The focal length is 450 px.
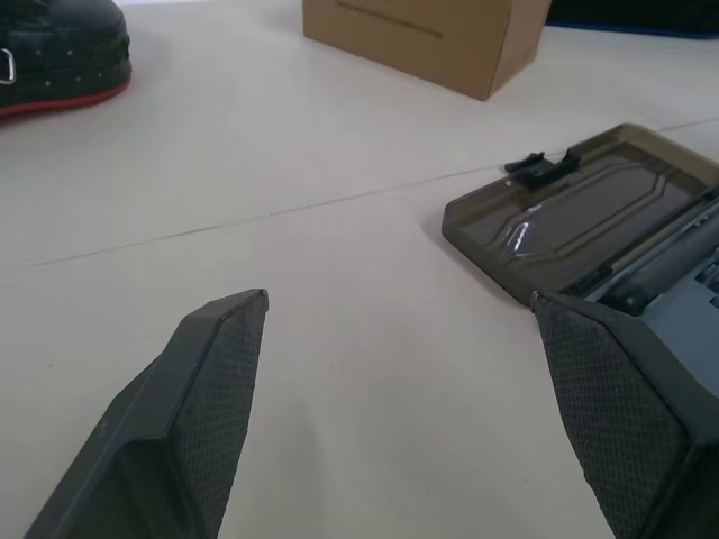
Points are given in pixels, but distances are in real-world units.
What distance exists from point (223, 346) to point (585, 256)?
0.229 m

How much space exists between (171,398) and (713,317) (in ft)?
0.828

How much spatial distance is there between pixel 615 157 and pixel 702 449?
0.324 meters

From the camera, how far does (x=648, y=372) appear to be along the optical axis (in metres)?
0.065

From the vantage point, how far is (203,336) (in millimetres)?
72

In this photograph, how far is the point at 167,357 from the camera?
0.067 meters

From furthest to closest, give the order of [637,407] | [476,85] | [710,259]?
1. [476,85]
2. [710,259]
3. [637,407]

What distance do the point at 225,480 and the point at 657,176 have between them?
349 millimetres

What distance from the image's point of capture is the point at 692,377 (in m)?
0.063

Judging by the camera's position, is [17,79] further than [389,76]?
No

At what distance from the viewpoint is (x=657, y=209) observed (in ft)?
0.927

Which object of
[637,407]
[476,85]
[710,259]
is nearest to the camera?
[637,407]

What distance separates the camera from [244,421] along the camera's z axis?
0.085 m

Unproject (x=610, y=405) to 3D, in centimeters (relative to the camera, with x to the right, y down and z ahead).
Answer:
(4.1, 2.2, 7.1)

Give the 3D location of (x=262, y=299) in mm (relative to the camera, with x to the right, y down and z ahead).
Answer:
(-22, 6, 100)

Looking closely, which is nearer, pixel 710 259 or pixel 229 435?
pixel 229 435

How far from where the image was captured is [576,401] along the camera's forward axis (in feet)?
0.271

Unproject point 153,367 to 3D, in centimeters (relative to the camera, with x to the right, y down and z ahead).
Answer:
(-3.1, 1.4, 6.6)

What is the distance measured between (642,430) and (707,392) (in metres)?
0.010

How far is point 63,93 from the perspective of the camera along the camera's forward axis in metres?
0.318

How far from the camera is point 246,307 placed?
0.089 meters

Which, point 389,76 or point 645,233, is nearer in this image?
point 645,233

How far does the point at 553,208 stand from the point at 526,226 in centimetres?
3.0
